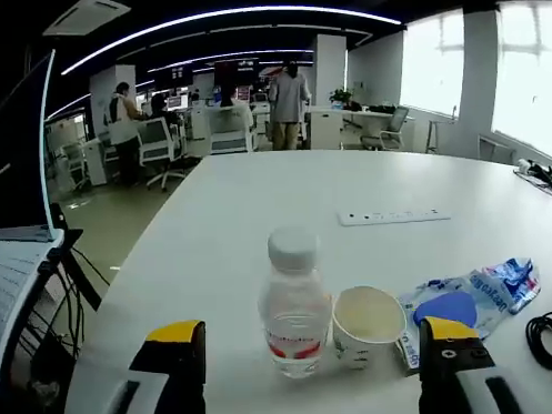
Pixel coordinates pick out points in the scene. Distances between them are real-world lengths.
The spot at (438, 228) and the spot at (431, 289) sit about 208 mm from each other.
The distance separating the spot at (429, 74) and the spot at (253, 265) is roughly 4288 mm.
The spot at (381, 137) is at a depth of 2830 mm.
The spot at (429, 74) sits 2874 mm from the camera.
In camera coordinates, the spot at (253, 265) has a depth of 374 mm.
